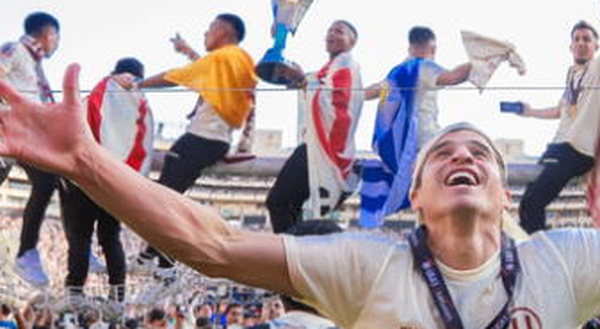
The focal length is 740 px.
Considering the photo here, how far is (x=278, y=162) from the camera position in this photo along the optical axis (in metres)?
5.15

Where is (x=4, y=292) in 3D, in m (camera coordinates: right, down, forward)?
(-1.79, 0.79, 4.74)

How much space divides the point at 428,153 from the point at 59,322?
23.6 feet

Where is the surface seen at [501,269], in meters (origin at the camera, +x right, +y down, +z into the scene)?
(0.49, 0.26, 1.77)

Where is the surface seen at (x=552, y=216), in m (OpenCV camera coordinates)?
(2.15, 0.43, 6.14)

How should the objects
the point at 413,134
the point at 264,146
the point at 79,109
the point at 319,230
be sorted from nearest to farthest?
the point at 79,109 < the point at 319,230 < the point at 413,134 < the point at 264,146

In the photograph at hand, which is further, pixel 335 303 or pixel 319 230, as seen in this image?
pixel 319 230

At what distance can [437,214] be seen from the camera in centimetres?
184

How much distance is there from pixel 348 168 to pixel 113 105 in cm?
153

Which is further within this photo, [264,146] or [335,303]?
[264,146]

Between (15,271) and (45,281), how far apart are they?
0.87 feet

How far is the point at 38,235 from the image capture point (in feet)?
16.7

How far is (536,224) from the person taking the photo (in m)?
4.68

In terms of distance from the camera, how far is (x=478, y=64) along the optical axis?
451 cm

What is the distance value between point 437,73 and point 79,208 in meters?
2.45

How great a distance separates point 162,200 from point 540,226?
143 inches

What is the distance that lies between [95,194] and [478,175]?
913 mm

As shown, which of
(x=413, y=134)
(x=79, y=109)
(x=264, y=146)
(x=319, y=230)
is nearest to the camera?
(x=79, y=109)

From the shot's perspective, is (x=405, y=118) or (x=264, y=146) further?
(x=264, y=146)

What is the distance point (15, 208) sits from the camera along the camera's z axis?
22.3 feet

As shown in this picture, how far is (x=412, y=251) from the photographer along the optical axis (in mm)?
1814

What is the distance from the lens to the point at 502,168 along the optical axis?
2072mm

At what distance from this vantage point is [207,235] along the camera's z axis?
5.37 feet
